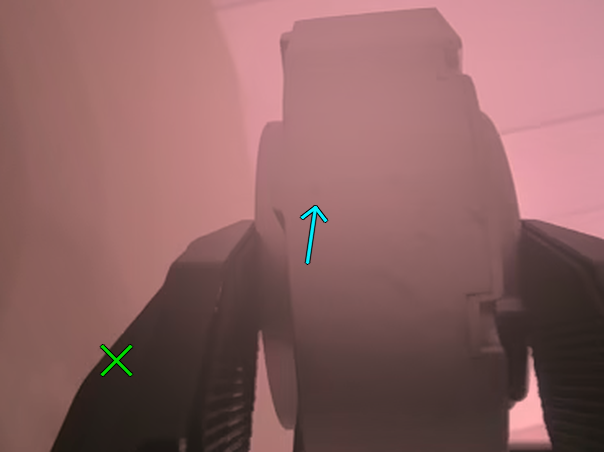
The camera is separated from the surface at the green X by 2.8 inches.
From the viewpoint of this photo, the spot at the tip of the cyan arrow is 3.4 inches away.
